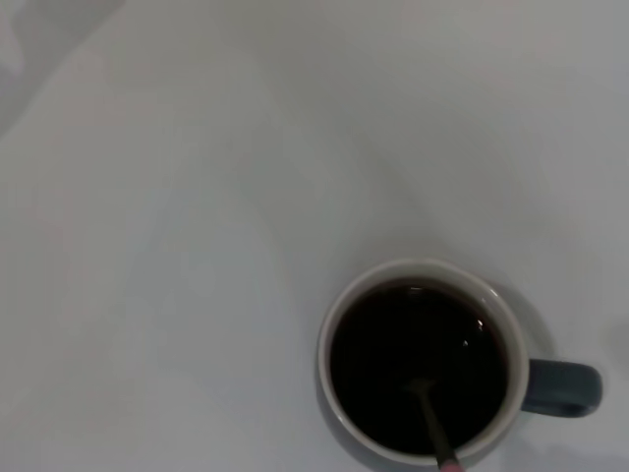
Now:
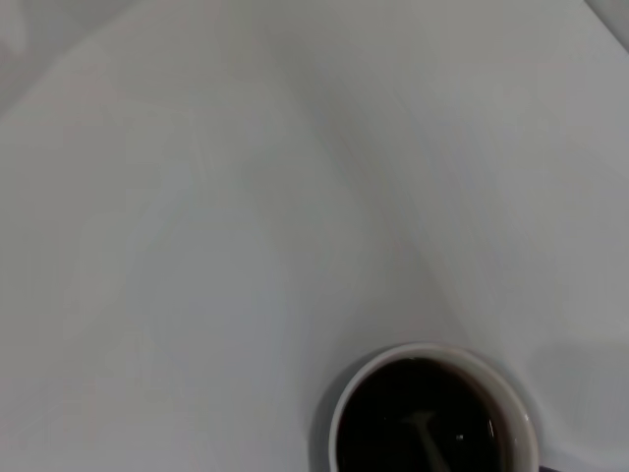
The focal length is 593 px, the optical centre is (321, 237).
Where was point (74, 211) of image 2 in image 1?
[74, 203]
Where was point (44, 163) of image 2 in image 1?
[43, 163]
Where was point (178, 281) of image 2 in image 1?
[178, 253]
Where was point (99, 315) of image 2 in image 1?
[109, 294]
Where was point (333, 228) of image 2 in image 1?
[321, 181]
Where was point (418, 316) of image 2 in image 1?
[413, 252]
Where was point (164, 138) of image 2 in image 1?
[150, 122]
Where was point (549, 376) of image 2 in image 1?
[553, 290]
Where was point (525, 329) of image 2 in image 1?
[522, 249]
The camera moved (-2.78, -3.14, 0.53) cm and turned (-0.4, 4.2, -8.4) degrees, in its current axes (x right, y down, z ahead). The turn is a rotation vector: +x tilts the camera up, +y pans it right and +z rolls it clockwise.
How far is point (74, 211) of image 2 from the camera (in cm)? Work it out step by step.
In image 1: (74, 203)
Lens distortion: small
With the camera's turn undone = (74, 203) rotated by (0.4, -4.2, 8.4) degrees = (30, 157)
Parallax in y = 157 - 211 = -54 px
Pixels from centre = 157 - 237 = -80 px
Depth = (focal length * move down - pixels from centre * move ahead) / parallax = (593 * (-3.14) - (-80) * 0.53) / (-54) = (-1862.02 - (-42.4)) / (-54) = -1819.62 / (-54) = 33.7 cm
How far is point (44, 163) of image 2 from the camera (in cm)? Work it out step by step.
In image 1: (43, 163)
Lens distortion: small
With the camera's turn undone = (43, 163) rotated by (0.4, -4.2, 8.4) degrees = (3, 111)
Parallax in y = 111 - 163 = -52 px
Pixels from centre = 111 - 237 = -126 px
Depth = (focal length * move down - pixels from centre * move ahead) / parallax = (593 * (-3.14) - (-126) * 0.53) / (-52) = (-1862.02 - (-66.78)) / (-52) = -1795.24 / (-52) = 34.5 cm
